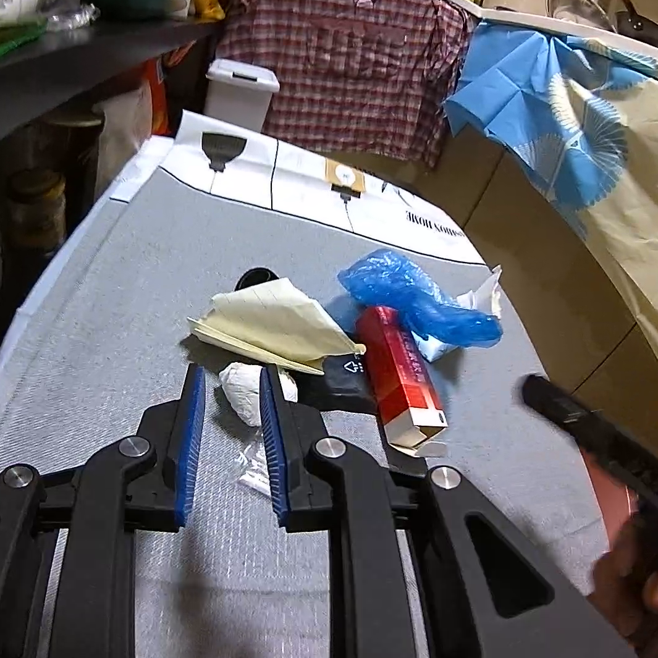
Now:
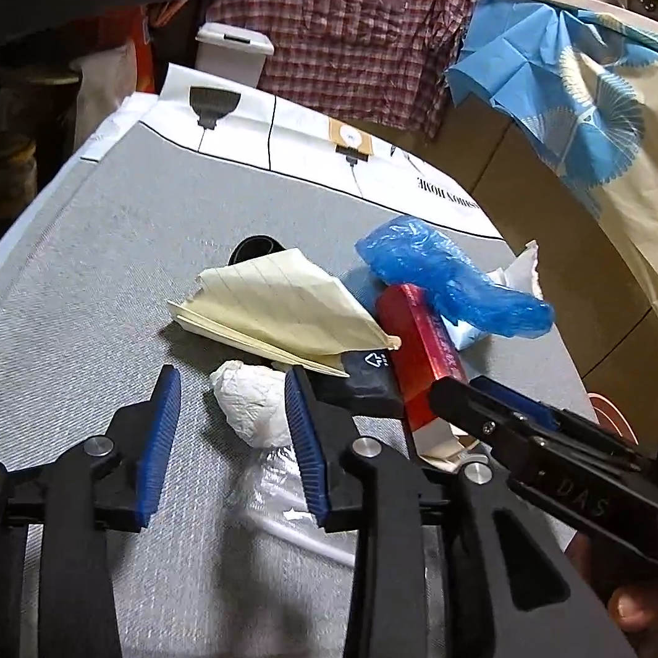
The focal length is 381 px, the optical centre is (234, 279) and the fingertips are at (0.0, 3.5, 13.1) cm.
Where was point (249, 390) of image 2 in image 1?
[249, 381]
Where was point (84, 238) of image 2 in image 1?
[119, 268]
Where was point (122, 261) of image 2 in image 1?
[149, 287]
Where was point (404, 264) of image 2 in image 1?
[374, 290]
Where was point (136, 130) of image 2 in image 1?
[156, 174]
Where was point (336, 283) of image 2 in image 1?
[314, 304]
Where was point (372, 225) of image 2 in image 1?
[360, 256]
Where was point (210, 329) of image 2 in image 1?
[220, 339]
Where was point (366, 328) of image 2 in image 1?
[337, 338]
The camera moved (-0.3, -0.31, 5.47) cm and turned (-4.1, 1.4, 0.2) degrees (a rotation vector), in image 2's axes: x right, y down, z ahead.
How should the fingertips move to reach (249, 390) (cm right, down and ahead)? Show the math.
Same point in image 1: (249, 381)
Lens distortion: small
Corrected for the turn = (249, 381) rotated by (4.1, -1.4, -0.2) degrees = (240, 352)
Disparity in y = 352 - 390 = -38 px
Pixels from centre = 352 - 279 = 73 px
Depth = (focal length · move down - pixels from centre · move ahead) / disparity = (381 · (-0.31) - 73 · 5.47) / (-38) = (-118.11 - 399.31) / (-38) = -517.42 / (-38) = 13.6 cm
Right of the camera ≈ 0.6 cm
Down from the camera ≈ 4.1 cm
Offset = (right, down, depth) - fingertips = (0.6, 4.1, 13.6) - (0.0, 3.5, 13.1) = (0.6, 0.6, 0.5) cm
If I closed now, would that point be between the fingertips? yes
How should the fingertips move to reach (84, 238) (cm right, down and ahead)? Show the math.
Same point in image 1: (119, 268)
Lens distortion: too large to triangulate
Estimated depth ≈ 20.4 cm
Right of the camera ≈ -8.5 cm
Down from the camera ≈ -2.4 cm
Offset = (right, down, depth) - fingertips = (-8.5, -2.4, 20.4) - (0.0, 3.5, 13.1) = (-8.5, -5.9, 7.3) cm
If I closed now, would that point be between the fingertips? no
